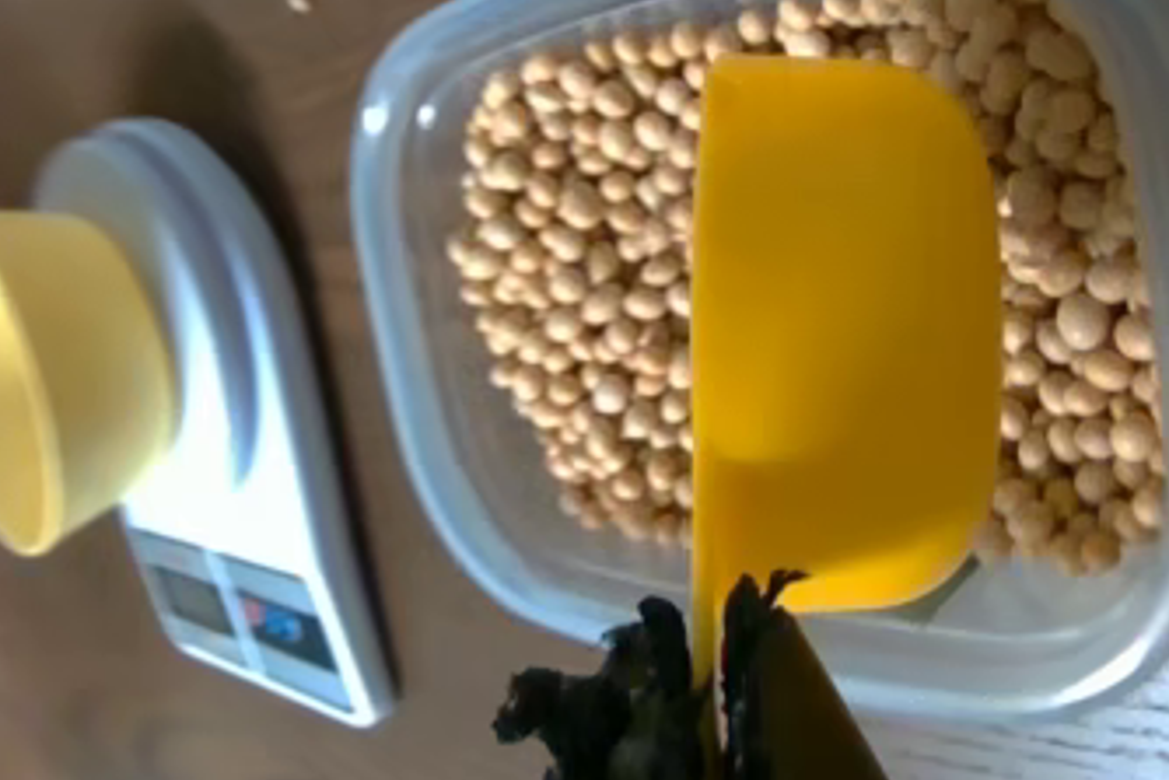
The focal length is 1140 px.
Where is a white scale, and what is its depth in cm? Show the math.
Location: (239, 526)
Opposite edges: (130, 122), (288, 699)
Size in the image = √((288 - 130)² + (699 - 122)²) = 598 px
True size ≈ 22.0 cm
Distance from the camera = focal length × true size / size in the image = 1140 × 22.0 / 598 = 41.9 cm
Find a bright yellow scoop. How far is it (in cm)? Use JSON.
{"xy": [845, 204], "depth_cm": 11.5}
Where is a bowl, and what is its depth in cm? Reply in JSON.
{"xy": [1023, 641], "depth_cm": 15.3}
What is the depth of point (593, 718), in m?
0.07
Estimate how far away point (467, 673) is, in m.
0.37
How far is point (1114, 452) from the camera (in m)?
0.15
